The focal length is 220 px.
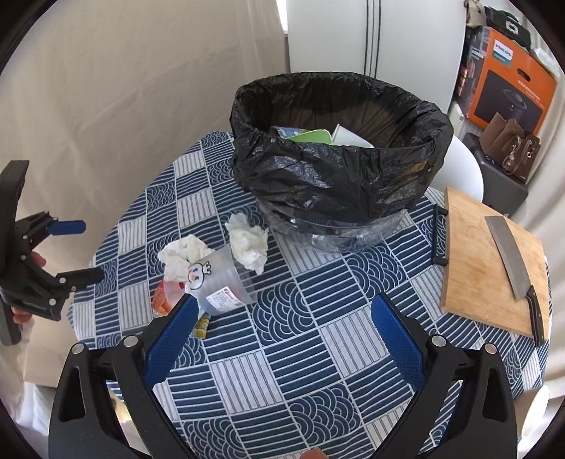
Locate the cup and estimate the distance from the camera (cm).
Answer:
[219,279], 22.0 cm

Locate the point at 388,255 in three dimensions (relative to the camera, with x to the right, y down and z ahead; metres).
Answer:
(0.156, 0.030, 0.291)

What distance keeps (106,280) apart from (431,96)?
154.0 cm

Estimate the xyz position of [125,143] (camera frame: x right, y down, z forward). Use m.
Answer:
(-0.454, -0.264, 0.469)

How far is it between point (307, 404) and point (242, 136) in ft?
0.966

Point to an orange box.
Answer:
(509, 84)

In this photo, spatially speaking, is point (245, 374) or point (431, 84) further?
point (431, 84)

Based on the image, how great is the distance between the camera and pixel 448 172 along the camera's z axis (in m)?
0.384

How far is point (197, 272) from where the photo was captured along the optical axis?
0.222 m

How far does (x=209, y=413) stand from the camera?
19.3cm

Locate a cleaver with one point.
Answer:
(511,261)

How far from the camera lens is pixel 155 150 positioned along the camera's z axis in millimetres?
584

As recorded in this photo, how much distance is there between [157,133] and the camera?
564 mm

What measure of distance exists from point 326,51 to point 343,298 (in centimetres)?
130.6

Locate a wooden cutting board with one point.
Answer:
[483, 264]

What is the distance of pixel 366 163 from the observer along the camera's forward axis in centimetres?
14.1

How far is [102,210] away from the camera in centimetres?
47.1

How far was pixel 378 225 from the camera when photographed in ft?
0.735

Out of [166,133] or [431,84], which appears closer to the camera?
[166,133]

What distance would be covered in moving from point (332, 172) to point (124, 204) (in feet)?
2.171

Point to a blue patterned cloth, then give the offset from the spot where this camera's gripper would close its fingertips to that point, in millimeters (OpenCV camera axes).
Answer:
[317, 353], offset (43, 106, 102)

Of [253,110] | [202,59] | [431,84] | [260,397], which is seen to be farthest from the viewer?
[431,84]
